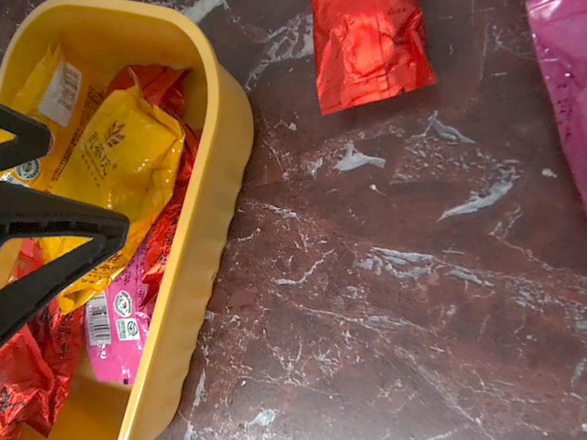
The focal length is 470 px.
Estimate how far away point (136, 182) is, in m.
0.22
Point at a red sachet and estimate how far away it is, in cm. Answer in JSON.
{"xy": [372, 63], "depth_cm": 22.2}
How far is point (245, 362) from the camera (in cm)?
27.2
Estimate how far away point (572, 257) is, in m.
0.20
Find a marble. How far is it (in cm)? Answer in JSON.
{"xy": [418, 334], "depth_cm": 22.8}
